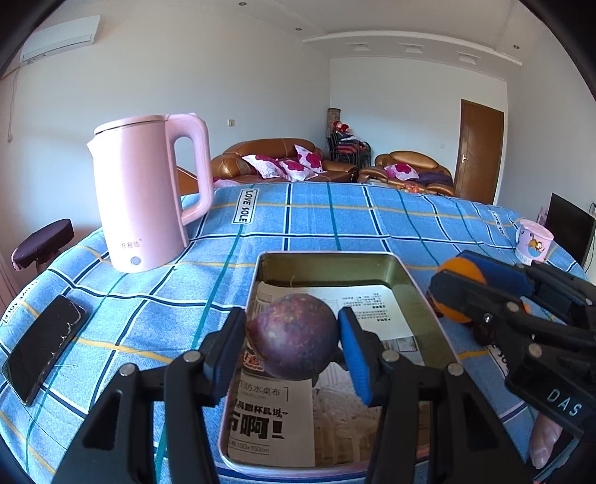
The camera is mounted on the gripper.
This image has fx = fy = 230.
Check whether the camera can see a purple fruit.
Yes
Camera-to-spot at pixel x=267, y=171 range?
222.3 cm
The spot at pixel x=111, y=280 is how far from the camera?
24.8 cm
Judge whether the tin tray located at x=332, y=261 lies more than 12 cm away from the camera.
Yes
